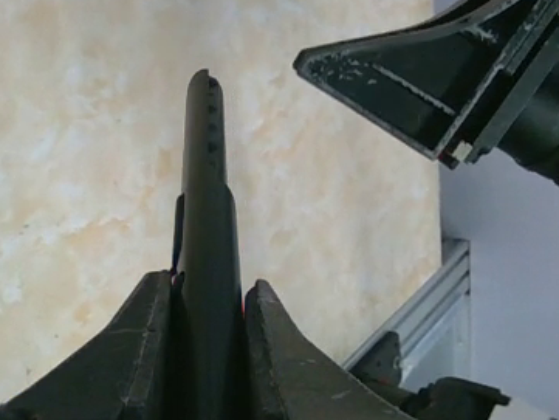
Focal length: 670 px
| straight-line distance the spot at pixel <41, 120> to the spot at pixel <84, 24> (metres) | 0.063 |
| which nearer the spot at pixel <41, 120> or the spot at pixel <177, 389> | spot at pixel <177, 389> |
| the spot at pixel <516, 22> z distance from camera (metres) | 0.324 |
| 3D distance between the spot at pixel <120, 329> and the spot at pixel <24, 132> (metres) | 0.277 |
